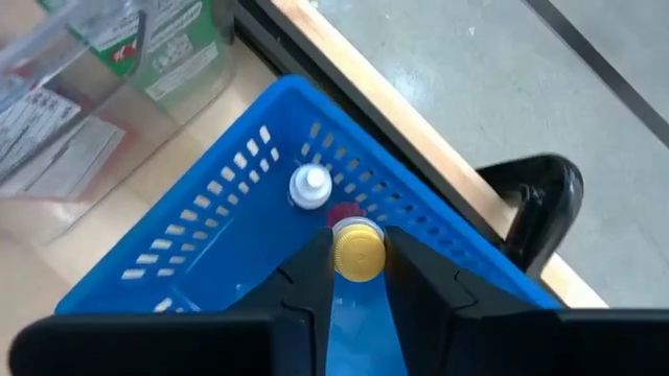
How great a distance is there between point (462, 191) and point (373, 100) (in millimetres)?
70

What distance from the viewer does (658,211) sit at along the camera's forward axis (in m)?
1.208

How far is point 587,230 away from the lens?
1.158m

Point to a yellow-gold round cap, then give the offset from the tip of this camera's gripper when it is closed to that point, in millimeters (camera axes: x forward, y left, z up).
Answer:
(359,252), offset (-11, 3, -1)

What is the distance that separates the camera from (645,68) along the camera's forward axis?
127.7 cm

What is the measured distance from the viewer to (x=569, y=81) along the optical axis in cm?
122.6

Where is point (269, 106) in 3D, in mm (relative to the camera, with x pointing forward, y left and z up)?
(119, 22, 28)

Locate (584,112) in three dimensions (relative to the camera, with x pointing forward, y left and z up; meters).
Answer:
(1.219, -0.911, 0.267)

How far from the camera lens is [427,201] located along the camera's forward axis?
0.406 feet

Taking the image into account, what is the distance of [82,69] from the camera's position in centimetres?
10.3

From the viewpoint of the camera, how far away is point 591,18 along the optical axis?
4.169 ft

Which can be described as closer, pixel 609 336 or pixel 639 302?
pixel 609 336

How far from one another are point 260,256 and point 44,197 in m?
0.090

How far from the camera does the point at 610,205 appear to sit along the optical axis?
118.5 centimetres

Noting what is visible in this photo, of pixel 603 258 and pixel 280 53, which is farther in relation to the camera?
pixel 603 258

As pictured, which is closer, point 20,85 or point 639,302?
point 20,85

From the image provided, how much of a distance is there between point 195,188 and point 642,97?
169.8 centimetres

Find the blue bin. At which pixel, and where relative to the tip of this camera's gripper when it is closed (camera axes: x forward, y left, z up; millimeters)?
(199, 282), offset (52, 74, -27)

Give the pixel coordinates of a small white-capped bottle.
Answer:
(309, 187)

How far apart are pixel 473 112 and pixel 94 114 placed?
1.198 meters
